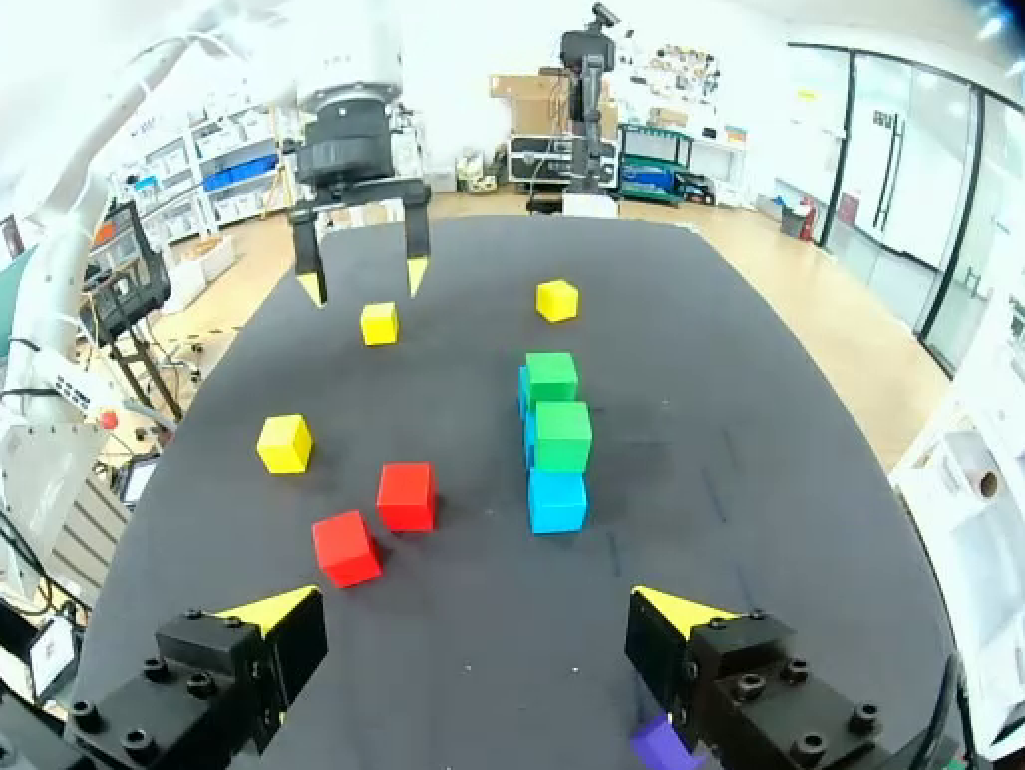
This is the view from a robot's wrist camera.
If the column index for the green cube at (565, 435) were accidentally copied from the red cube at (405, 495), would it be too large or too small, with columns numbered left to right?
too small
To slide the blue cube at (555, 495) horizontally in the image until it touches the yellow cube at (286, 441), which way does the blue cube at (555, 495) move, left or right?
left
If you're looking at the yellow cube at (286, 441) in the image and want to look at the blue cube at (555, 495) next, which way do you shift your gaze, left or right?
right
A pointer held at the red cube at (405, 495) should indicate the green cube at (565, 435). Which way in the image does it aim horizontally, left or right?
right
